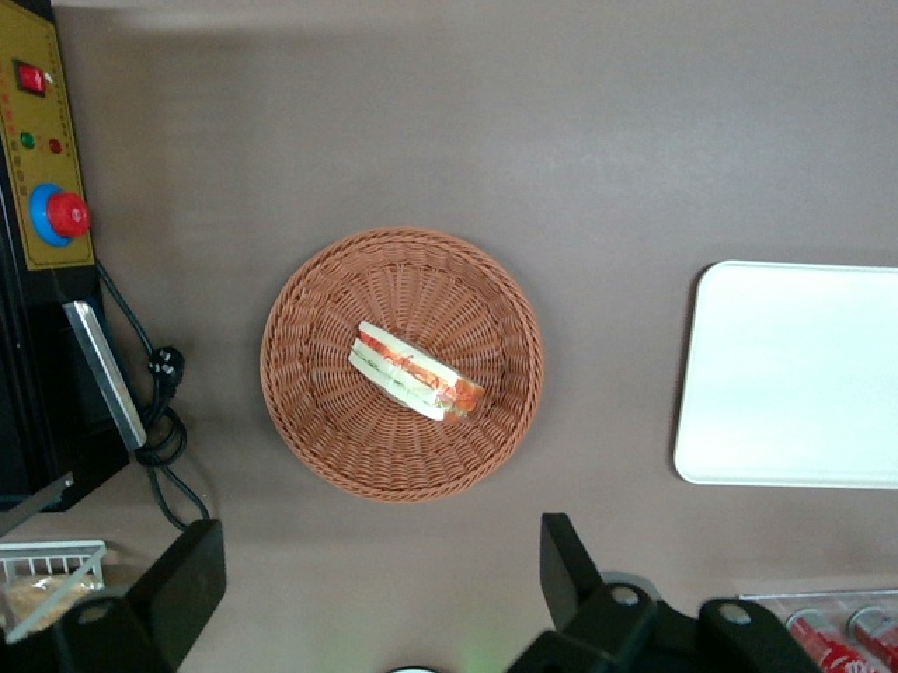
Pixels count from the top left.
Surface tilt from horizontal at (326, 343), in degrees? 4°
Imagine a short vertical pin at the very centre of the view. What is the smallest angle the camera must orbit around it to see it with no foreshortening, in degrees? 79°
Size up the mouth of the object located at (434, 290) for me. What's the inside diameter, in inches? 11 inches
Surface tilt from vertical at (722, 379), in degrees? 90°
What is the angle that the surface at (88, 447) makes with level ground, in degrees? 88°
